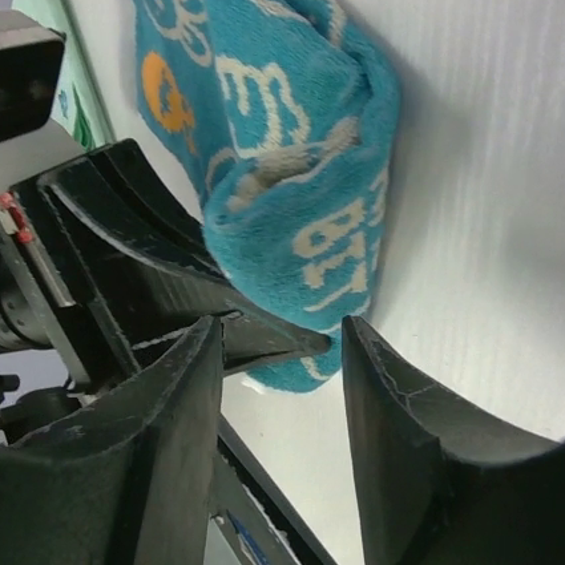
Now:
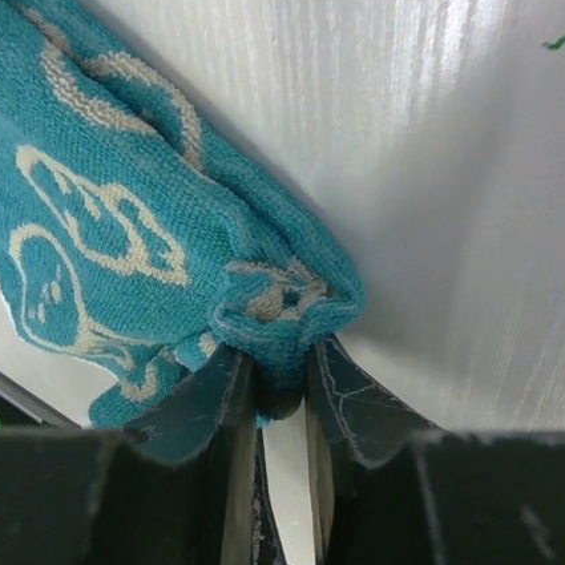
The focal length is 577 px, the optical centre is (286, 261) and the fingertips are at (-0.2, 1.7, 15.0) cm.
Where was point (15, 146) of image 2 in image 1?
[218, 61]
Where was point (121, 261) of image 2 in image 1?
[260, 149]
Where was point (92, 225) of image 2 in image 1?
[242, 122]
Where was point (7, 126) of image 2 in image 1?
[218, 41]
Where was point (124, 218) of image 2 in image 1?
[271, 100]
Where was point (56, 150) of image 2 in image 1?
[238, 46]
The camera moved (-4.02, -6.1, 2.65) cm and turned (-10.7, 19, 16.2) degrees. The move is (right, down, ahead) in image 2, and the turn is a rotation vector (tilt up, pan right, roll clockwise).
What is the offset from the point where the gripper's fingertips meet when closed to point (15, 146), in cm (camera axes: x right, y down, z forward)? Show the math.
Match in image 1: (218, 61)
Lens distortion: small
Without the rotation = (218, 61) rotated by (10.7, -19, -16.2) degrees = (-93, -40)
Shift in y = -40 - 146 = -186 px
Pixels from centre = -40 - 261 = -301 px
Depth = (focal length * move down - pixels from centre * move ahead) / shift = (577 * (-6.1) - (-301) * 2.65) / (-186) = (-3519.7 - (-797.65)) / (-186) = -2722.05 / (-186) = 14.6 cm
Right of the camera = (x - centre x) * depth / focal length = (15 - 286) * 14.6 / 577 = -6.9 cm
Down from the camera = (y - centre y) * depth / focal length = (146 - 261) * 14.6 / 577 = -2.9 cm
From the fingertips = (right, down, depth) - fingertips = (-6.9, -2.9, 14.6) - (-0.2, 1.7, 15.0) = (-6.7, -4.6, -0.4) cm
Between the fingers? no
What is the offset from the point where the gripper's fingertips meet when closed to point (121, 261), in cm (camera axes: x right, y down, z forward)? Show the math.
Match in image 1: (260, 149)
Lens distortion: small
Without the rotation = (260, 149) rotated by (10.7, -19, -16.2) degrees = (-1, 60)
Shift in y = 60 - 261 = -201 px
Pixels from centre = 60 - 261 = -201 px
Depth = (focal length * move down - pixels from centre * move ahead) / shift = (577 * (-6.1) - (-201) * 2.65) / (-201) = (-3519.7 - (-532.65)) / (-201) = -2987.05 / (-201) = 14.9 cm
Right of the camera = (x - centre x) * depth / focal length = (121 - 286) * 14.9 / 577 = -4.3 cm
Down from the camera = (y - centre y) * depth / focal length = (261 - 261) * 14.9 / 577 = 0.0 cm
From the fingertips = (right, down, depth) - fingertips = (-4.3, 0.0, 14.9) - (-0.2, 1.7, 15.0) = (-4.1, -1.7, -0.1) cm
Between the fingers? maybe
